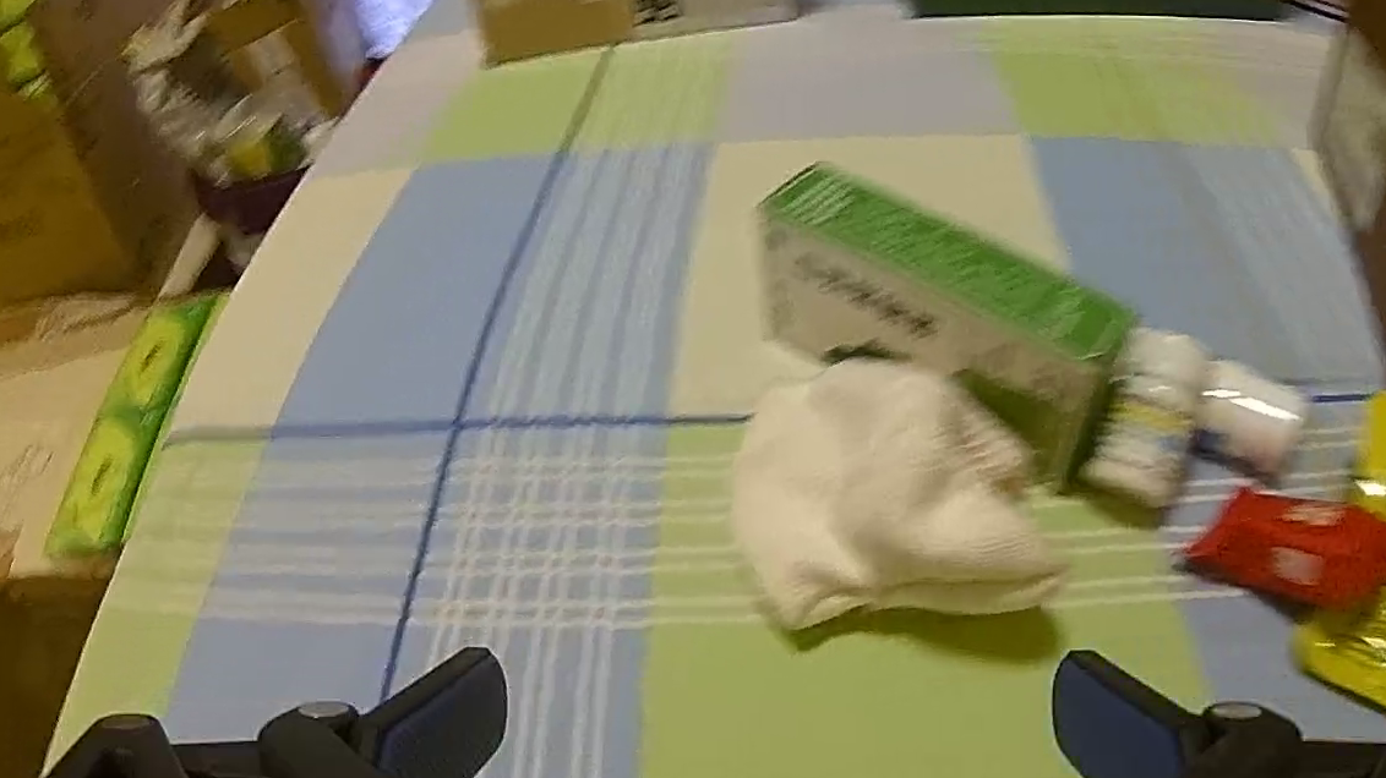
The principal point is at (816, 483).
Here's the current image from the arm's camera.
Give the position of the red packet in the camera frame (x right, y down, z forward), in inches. [5.5, 1.1, 8.4]
